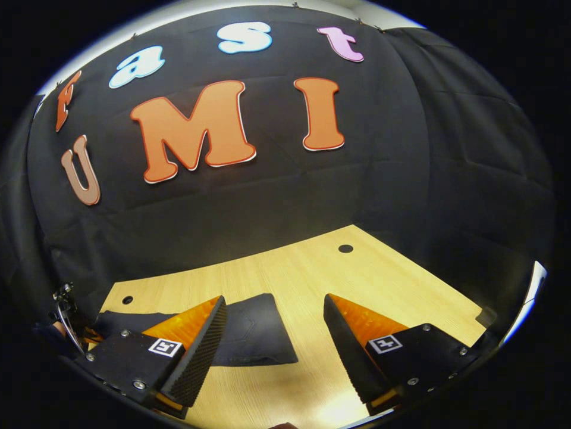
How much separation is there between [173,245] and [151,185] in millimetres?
264

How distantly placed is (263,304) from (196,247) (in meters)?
0.363

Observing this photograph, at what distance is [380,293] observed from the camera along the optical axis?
1.430 feet

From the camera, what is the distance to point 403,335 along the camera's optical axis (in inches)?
2.61

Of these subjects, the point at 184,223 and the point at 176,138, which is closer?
the point at 176,138

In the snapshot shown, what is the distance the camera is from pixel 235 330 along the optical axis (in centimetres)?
35.4

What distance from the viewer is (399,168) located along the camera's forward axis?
75.9 cm

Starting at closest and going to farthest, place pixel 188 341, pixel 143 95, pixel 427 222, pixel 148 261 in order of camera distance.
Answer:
pixel 188 341 → pixel 143 95 → pixel 148 261 → pixel 427 222

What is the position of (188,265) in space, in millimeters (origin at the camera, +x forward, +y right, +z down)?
(665, -380, 229)

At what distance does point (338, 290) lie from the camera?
0.478 metres

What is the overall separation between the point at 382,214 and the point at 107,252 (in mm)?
1263

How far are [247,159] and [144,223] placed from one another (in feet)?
1.445

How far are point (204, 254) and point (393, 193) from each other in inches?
34.88

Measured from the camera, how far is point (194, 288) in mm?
534

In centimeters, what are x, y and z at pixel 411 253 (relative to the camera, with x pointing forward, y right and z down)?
(96.1, 77.4, 25.8)

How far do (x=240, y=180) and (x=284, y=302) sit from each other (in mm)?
432

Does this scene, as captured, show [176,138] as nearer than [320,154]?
Yes

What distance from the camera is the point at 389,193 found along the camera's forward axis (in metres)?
0.806

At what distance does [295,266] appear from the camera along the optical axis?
61.6 cm

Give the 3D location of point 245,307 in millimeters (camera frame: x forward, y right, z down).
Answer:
(434, -100, 271)

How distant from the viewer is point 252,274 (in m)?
0.590

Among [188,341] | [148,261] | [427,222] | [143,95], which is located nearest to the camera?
[188,341]

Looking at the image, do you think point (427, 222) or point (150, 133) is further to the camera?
point (427, 222)
